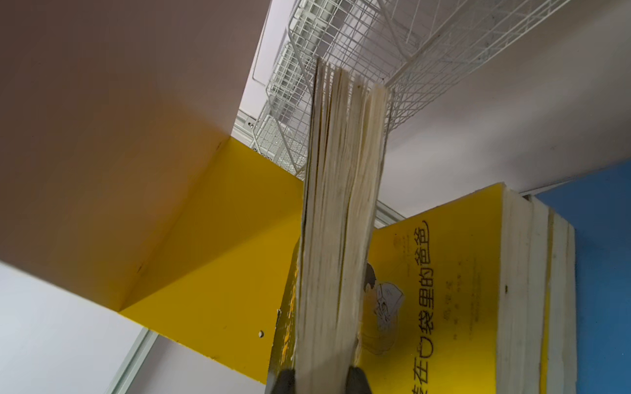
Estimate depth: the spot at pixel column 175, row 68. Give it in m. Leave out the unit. 0.142
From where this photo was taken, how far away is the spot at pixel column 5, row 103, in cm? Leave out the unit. 6.8
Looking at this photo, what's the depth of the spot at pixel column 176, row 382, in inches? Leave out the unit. 22.9
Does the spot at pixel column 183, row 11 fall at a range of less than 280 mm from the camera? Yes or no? yes
